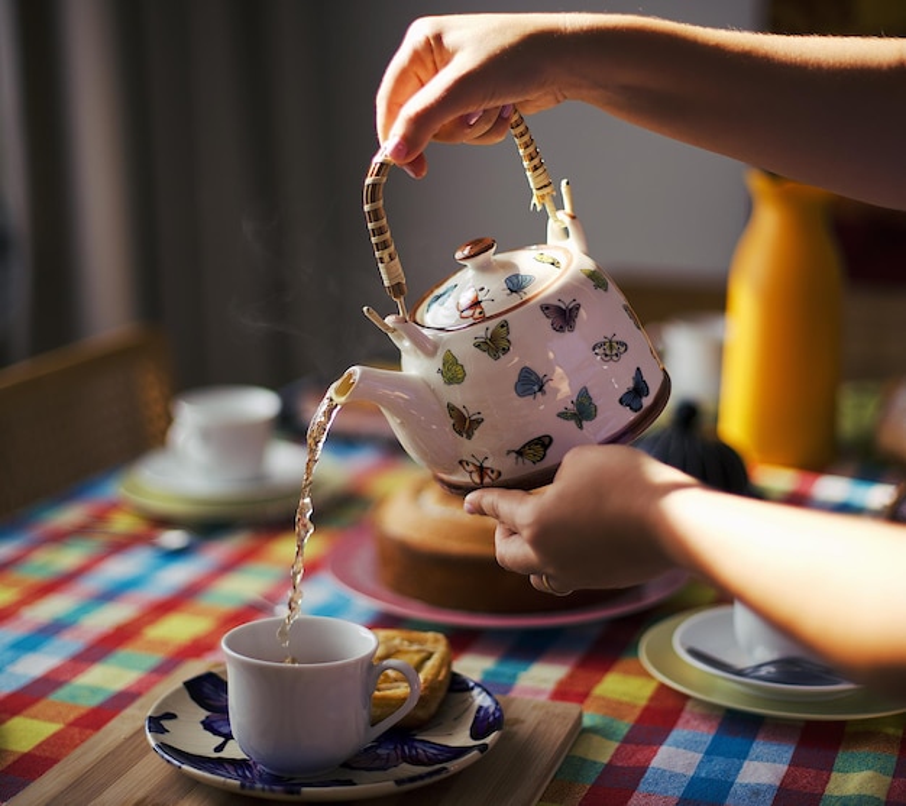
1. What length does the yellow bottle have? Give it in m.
0.24 m
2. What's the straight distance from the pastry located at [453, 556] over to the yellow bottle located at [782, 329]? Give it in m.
0.45 m
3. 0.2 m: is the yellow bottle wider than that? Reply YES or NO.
NO
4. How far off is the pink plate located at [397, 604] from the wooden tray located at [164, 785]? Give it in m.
0.28 m
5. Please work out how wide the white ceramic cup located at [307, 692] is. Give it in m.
0.09 m
